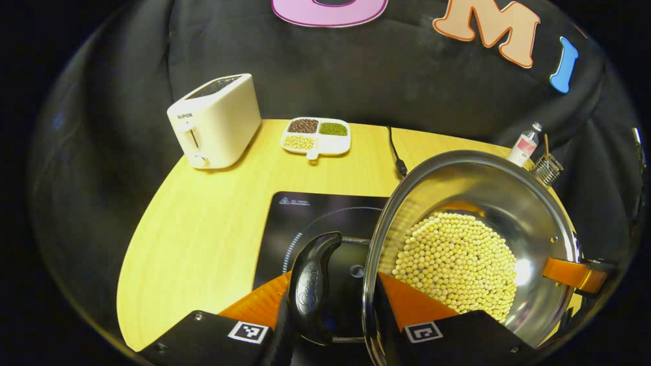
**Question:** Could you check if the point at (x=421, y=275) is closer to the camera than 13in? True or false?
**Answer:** True.

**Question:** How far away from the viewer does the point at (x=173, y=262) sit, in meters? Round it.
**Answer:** It's about 0.24m away.

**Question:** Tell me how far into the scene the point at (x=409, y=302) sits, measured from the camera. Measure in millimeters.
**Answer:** Approximately 85mm.

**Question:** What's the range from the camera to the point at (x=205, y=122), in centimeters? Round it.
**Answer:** I'd estimate 29cm.

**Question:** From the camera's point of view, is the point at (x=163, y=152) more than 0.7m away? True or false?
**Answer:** False.

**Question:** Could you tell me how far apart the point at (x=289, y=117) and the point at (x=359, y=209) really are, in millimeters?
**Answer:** It's about 386mm.

